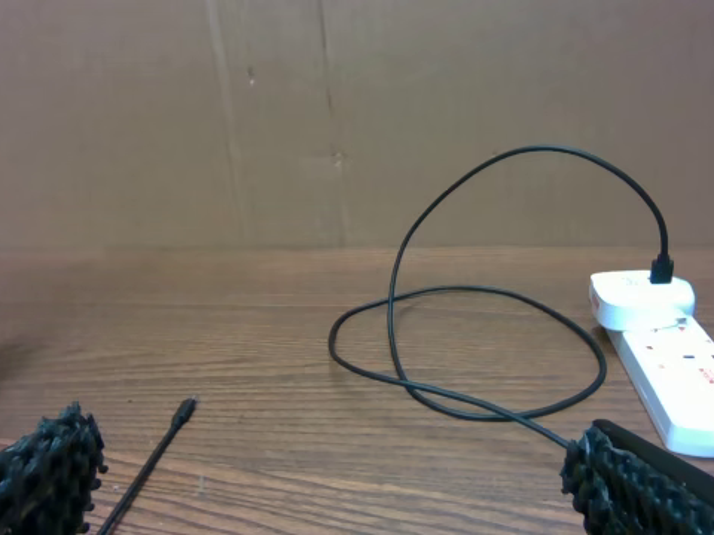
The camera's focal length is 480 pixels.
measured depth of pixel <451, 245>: 0.62 meters.
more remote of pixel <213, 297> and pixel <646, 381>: Pixel <213, 297>.
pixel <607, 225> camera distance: 0.58 meters.
